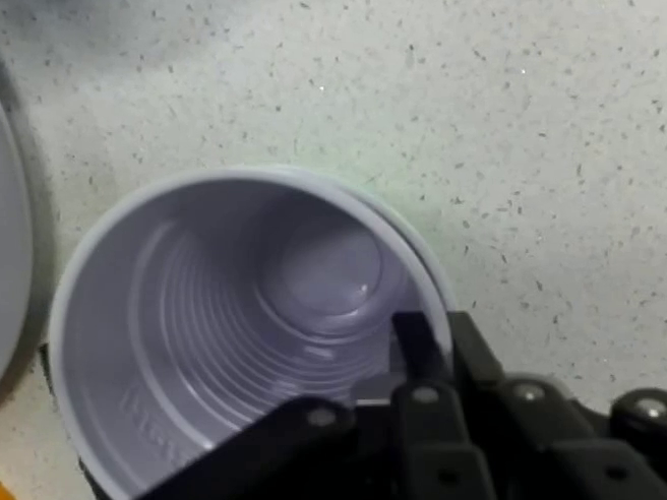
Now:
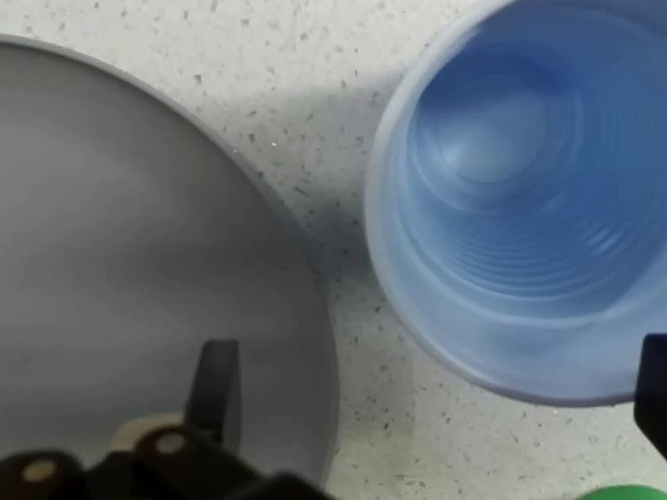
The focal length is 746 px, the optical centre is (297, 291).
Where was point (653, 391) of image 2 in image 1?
on the gripper
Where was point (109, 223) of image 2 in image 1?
out of view
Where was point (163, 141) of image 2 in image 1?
out of view
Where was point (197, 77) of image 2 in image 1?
out of view
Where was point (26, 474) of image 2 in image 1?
on the gripper
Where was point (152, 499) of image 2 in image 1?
on the gripper
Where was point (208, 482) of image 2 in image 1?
on the gripper
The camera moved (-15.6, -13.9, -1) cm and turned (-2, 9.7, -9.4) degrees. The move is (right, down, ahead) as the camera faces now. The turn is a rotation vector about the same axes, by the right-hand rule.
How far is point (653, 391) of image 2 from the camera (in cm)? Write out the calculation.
Match in image 1: it moves with the camera, so can't triangulate
Depth ≈ 15.3 cm
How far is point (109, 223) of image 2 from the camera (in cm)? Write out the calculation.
Match in image 1: out of view, so can't triangulate
Depth ≈ 28.4 cm
